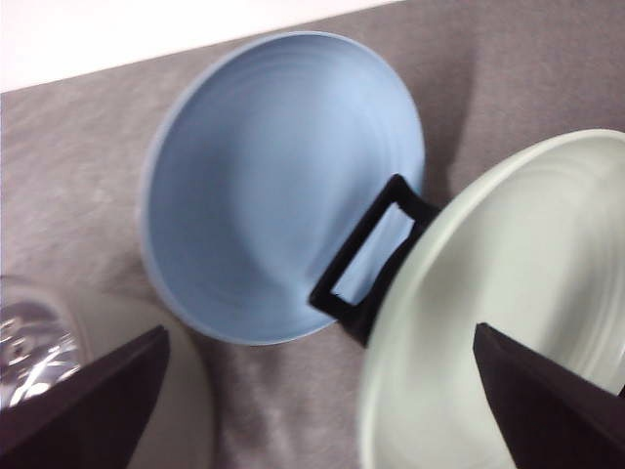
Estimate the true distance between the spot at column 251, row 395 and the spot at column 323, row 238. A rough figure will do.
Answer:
15 cm
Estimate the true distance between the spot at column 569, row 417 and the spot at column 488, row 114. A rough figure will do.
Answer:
32 cm
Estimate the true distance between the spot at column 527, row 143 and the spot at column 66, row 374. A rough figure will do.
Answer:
37 cm
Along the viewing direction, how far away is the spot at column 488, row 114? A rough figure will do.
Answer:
36 cm
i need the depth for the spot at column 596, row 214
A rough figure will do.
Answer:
21 cm
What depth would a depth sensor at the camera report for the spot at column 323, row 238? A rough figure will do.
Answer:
32 cm
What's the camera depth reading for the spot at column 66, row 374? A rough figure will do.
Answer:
29 cm
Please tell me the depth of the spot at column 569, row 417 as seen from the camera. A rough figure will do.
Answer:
8 cm
